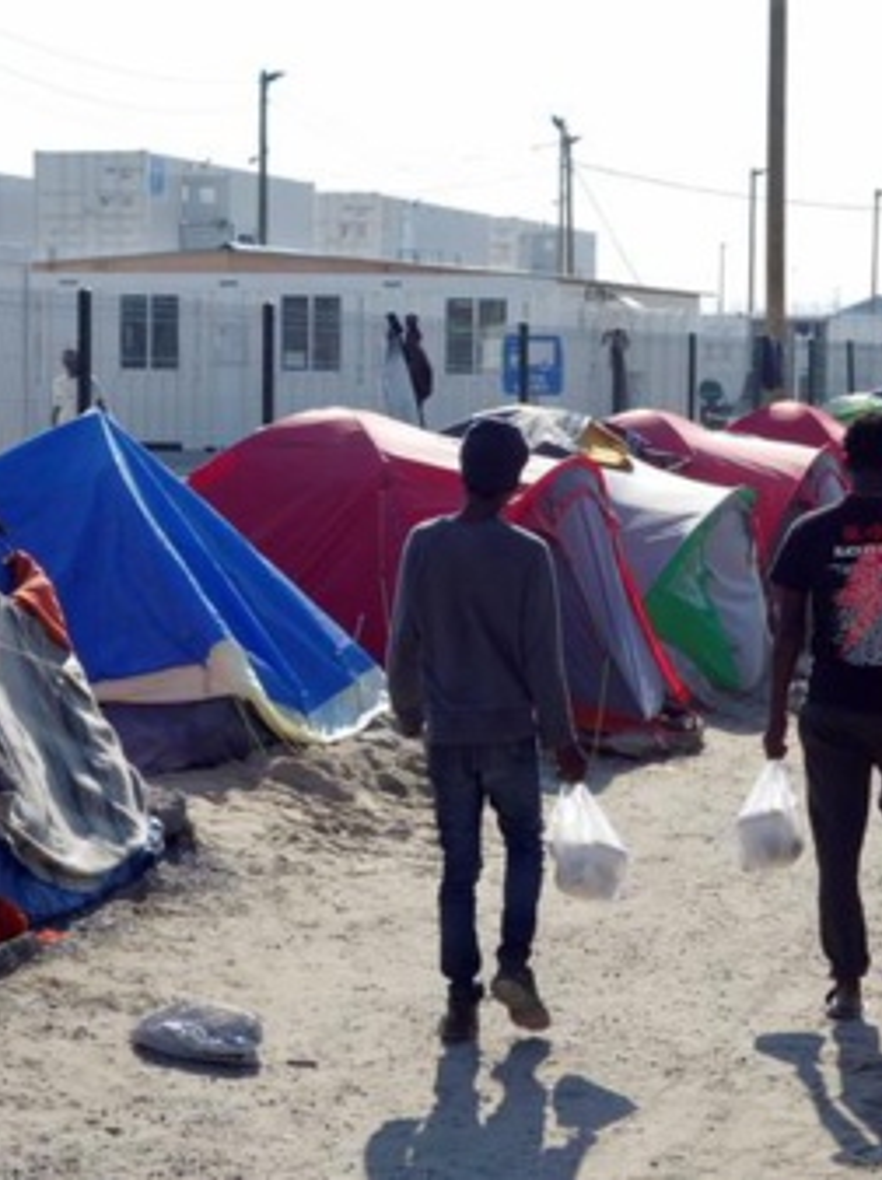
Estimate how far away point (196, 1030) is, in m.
8.05
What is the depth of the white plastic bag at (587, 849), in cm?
834.4
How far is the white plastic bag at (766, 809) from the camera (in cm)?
853.1
